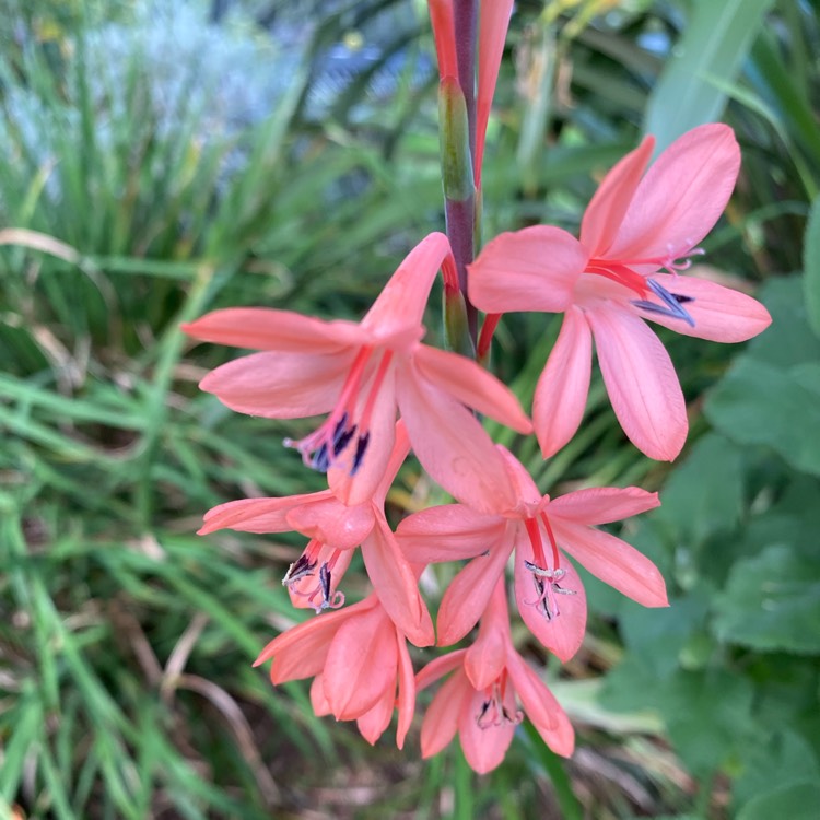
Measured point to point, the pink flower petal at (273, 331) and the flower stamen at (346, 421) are 28 mm apart.
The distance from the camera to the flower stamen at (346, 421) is 182 mm.
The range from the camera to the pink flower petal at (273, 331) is 160 mm.
